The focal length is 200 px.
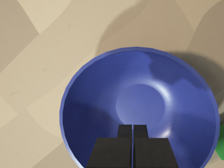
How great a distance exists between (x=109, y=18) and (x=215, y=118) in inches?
5.34

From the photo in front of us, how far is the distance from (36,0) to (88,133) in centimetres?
14.6

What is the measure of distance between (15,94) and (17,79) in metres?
0.019

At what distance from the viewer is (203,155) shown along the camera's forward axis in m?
0.164

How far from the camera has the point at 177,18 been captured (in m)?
0.185

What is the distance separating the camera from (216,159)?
211mm

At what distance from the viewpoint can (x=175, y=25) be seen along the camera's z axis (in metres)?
0.187

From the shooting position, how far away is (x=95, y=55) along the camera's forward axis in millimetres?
211

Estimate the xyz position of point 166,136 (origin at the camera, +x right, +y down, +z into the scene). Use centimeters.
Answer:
(5.9, 5.6, 20.7)

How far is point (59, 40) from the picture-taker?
21.5cm

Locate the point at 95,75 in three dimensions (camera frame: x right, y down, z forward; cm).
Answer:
(-1.5, -0.8, 18.9)

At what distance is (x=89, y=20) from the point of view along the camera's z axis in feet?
0.667

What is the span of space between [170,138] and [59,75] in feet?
0.456

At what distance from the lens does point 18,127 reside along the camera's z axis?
25.4cm

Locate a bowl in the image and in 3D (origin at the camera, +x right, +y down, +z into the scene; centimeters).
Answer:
(140, 101), at (3.1, 1.9, 20.9)
